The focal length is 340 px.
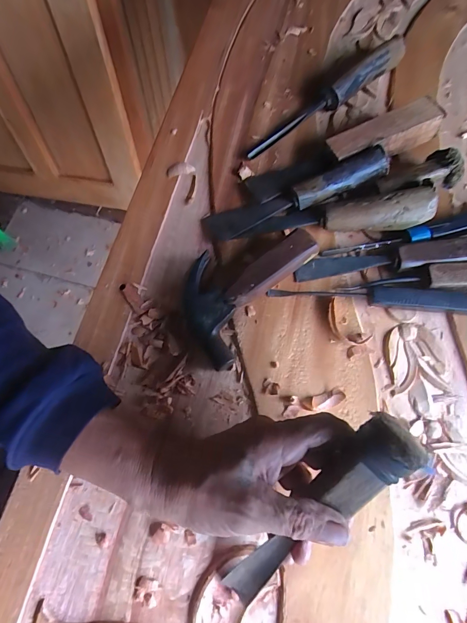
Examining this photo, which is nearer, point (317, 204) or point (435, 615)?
point (435, 615)

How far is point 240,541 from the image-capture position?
0.284 metres

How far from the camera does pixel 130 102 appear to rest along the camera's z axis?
1.051 m

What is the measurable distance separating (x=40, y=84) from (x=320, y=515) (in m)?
1.259

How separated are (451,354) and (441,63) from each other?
38.1cm

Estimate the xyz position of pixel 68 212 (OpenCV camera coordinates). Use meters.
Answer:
(-0.678, -0.406, 1.416)

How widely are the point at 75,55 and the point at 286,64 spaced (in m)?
0.751

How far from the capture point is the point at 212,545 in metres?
0.284

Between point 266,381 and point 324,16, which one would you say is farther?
point 324,16

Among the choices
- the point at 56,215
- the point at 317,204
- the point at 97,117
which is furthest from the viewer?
the point at 56,215

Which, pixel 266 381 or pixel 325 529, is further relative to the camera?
pixel 266 381

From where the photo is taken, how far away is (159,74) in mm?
1042

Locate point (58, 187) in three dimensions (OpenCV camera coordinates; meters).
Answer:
(-0.694, -0.490, 1.365)

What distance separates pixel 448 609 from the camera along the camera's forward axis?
26.5 centimetres

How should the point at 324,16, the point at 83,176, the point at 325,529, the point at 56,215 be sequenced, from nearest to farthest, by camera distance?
the point at 325,529, the point at 324,16, the point at 83,176, the point at 56,215

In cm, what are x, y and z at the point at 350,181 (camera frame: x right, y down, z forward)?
(12.2, -13.5, 35.7)

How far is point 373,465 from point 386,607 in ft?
0.462

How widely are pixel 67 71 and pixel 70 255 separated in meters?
0.623

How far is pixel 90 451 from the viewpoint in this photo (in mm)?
240

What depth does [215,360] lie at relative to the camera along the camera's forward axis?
319 millimetres

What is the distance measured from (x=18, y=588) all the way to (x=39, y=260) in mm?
1286

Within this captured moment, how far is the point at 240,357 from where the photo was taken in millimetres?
330

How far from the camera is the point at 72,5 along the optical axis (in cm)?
79.7
